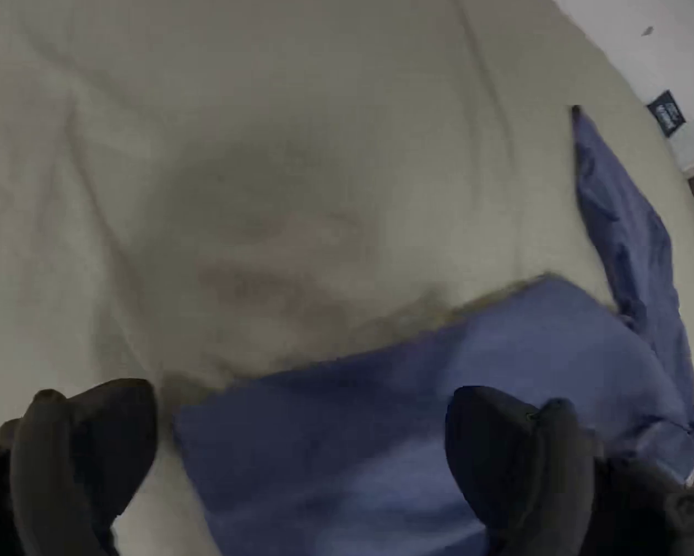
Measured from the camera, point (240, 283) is 4 inches away.
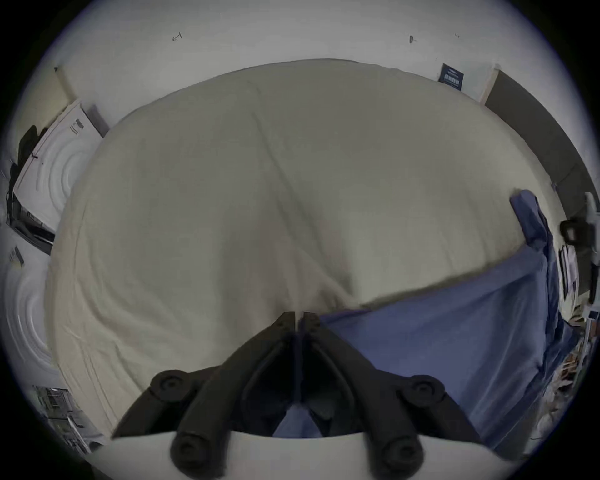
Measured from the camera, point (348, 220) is 6 inches away.
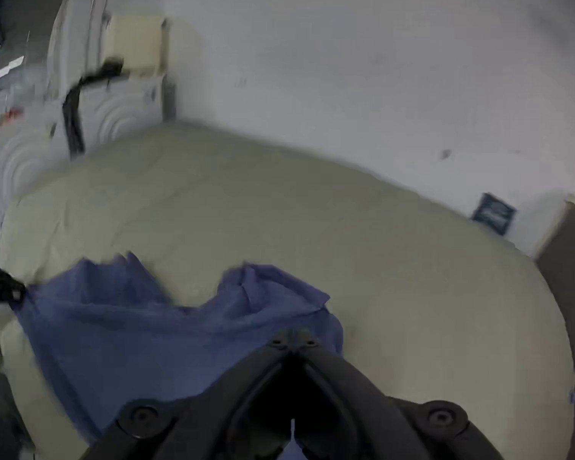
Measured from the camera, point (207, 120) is 45 inches away.
